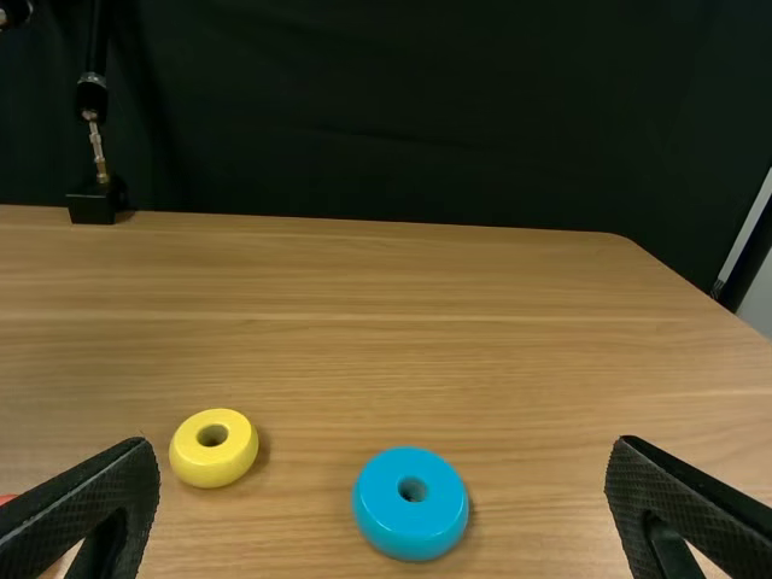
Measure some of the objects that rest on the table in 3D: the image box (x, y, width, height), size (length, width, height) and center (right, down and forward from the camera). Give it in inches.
blue ring: [352, 448, 117, 113], [2.3, 2.2, 0.8], [0.5, 4.6, 9.9] in

